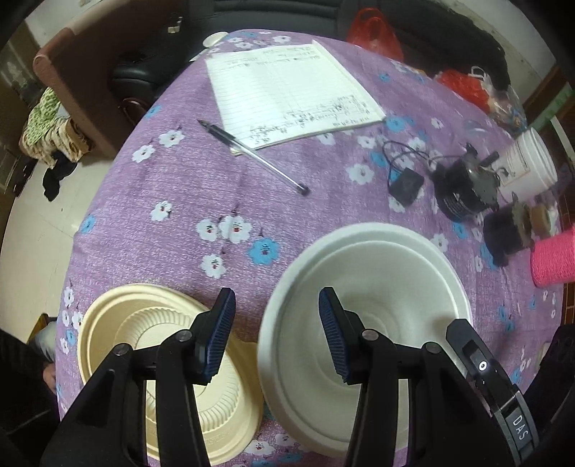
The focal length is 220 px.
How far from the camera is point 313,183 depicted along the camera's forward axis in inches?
7.45

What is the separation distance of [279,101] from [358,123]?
0.089m

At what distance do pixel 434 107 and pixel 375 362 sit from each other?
0.343 m

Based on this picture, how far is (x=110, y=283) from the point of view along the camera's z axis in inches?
6.19

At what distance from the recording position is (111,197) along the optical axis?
178mm

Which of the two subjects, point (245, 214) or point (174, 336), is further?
point (245, 214)

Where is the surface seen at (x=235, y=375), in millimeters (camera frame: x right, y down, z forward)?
(-24, 83, 111)

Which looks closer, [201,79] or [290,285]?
[290,285]

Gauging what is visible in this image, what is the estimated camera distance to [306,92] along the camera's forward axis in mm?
217

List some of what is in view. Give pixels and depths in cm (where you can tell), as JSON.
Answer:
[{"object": "lined notepad", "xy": [287, 93], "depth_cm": 21.5}, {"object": "cream bowl", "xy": [107, 323], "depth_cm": 12.2}, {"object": "purple flowered tablecloth", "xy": [215, 187], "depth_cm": 18.6}, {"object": "white jar", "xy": [528, 165]}, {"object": "white bowl", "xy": [366, 280], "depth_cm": 14.8}, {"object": "small black adapter", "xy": [406, 187], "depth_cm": 17.5}]

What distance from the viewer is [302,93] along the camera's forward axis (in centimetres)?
21.6

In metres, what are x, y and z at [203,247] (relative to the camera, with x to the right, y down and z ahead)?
(-0.059, 0.010, 0.171)

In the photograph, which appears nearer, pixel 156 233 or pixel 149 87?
pixel 156 233

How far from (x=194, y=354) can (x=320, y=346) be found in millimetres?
103

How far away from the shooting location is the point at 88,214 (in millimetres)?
176

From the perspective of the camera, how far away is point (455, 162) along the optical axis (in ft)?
0.518

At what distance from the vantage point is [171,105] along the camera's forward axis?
0.692ft

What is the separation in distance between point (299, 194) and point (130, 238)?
15.6cm
